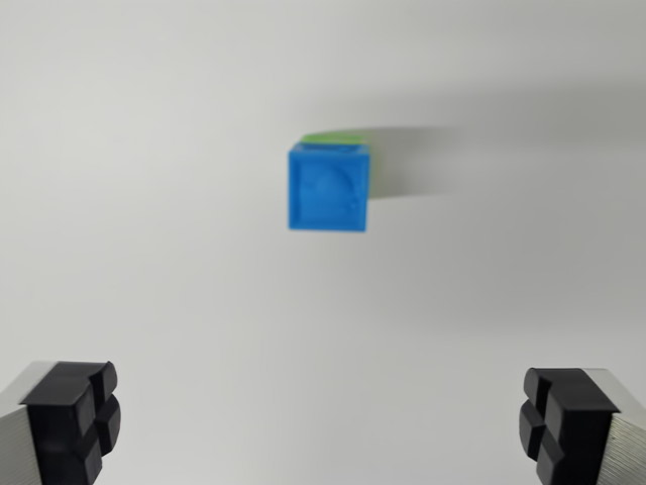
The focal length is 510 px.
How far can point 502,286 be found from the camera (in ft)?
1.52

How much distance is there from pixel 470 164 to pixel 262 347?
251 mm

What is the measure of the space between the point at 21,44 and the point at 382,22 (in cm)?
28.8

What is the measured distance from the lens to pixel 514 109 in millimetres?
420

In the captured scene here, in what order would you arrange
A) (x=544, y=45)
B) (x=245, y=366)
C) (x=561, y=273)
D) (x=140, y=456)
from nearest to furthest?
(x=544, y=45) → (x=561, y=273) → (x=245, y=366) → (x=140, y=456)

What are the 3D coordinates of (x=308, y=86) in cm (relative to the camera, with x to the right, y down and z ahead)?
(-1.9, -12.8, 41.7)

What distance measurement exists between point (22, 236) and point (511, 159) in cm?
43.1

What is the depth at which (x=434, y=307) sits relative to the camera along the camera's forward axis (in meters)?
0.47

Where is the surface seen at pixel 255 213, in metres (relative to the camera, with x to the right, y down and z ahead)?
(-0.066, -0.027, 0.448)

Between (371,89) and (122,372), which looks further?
(122,372)

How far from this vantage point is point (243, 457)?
20.50 inches

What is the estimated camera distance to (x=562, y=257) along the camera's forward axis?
0.46 m

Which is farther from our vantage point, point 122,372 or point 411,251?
point 122,372

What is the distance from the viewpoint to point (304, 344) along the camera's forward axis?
0.48 m

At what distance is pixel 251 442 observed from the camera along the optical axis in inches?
20.29

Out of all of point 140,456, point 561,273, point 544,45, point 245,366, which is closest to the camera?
point 544,45

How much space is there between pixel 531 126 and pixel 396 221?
0.442ft

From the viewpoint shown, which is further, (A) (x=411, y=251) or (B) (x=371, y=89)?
(A) (x=411, y=251)

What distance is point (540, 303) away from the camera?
467 millimetres

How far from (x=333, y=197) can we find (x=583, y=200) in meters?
0.24

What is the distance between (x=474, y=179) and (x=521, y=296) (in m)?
0.12

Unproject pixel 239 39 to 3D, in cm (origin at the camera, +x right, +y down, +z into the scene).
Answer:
(-7.3, -16.2, 40.8)

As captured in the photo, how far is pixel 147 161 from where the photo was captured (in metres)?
0.44
